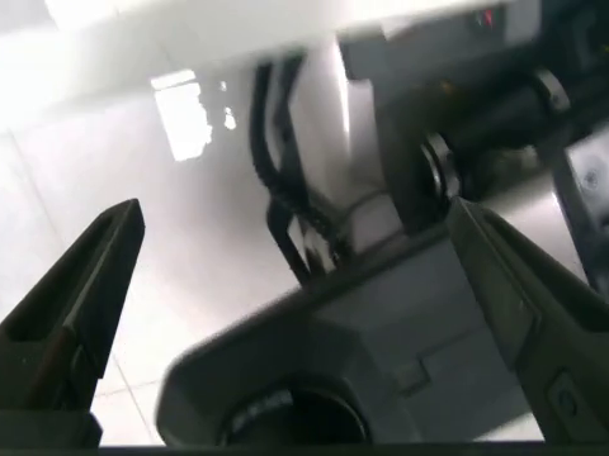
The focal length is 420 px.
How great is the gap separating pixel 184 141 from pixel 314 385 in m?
0.448

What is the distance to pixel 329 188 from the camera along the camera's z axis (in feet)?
1.520

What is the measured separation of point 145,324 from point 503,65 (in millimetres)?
636

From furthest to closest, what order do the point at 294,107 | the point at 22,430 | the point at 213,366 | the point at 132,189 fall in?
1. the point at 132,189
2. the point at 294,107
3. the point at 213,366
4. the point at 22,430

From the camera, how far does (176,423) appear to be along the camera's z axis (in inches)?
10.03

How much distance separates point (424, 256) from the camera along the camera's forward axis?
258 mm

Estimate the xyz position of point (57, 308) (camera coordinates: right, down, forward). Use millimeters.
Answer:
(-55, 18, 87)

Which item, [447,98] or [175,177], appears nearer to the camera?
[447,98]

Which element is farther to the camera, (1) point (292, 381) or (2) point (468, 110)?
(2) point (468, 110)

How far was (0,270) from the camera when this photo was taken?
0.622m

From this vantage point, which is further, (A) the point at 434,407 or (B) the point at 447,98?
(B) the point at 447,98

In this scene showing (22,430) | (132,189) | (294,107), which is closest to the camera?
(22,430)

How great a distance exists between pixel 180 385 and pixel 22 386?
0.664 feet

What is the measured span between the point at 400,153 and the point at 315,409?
1.001 ft

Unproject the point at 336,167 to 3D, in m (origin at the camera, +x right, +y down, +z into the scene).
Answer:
(0.033, -0.065, 0.454)

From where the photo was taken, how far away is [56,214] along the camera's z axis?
23.92 inches

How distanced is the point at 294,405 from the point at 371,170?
274 millimetres

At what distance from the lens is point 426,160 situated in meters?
0.489

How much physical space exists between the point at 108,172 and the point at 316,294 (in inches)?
18.42

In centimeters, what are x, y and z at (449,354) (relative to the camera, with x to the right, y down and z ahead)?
(9.2, 8.1, 27.5)

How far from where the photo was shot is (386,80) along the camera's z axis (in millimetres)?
435

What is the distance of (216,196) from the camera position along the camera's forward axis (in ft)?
2.101

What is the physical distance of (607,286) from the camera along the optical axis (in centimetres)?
28.2
